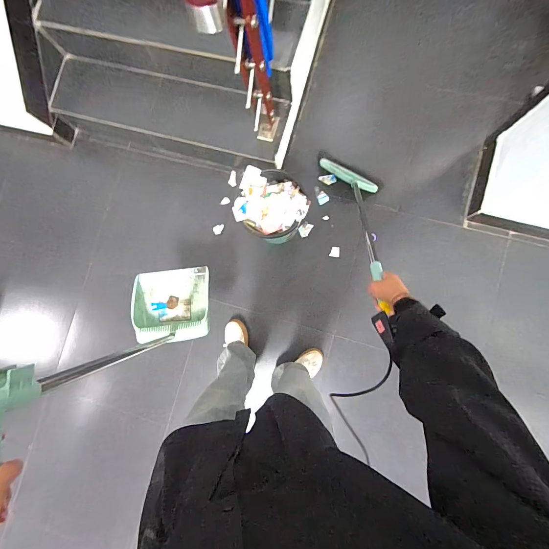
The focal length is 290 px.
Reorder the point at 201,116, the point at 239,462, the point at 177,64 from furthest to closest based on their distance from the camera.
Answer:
the point at 201,116 → the point at 177,64 → the point at 239,462

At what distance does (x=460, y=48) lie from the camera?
1493 mm

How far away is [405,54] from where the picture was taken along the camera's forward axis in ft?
5.071

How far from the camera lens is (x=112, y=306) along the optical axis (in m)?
1.456

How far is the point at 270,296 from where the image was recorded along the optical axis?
4.378 ft

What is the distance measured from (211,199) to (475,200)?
4.052 ft

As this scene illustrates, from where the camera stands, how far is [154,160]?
1.511 meters

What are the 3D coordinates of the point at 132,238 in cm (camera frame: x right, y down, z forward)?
(-71.6, -18.4, 148.6)

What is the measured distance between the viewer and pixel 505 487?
22.6 cm

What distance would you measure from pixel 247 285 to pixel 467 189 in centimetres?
107.6

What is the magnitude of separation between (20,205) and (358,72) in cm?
190.8

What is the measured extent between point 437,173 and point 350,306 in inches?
27.92

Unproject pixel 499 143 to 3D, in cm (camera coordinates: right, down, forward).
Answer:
(93.6, -54.6, 122.1)

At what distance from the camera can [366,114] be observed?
1.528 m

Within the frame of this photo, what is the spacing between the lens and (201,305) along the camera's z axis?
1.068 meters

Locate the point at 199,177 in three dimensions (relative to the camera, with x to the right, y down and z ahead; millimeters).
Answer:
(-368, -479, 1451)

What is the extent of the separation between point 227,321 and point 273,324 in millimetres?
209

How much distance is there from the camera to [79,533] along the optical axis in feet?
4.572

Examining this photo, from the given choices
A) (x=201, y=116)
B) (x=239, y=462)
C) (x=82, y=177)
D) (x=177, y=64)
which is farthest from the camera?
(x=82, y=177)

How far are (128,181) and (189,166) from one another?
355 mm

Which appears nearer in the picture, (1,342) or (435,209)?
(435,209)

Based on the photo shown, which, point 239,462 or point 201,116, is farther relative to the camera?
point 201,116

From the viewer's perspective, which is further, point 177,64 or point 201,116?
point 201,116
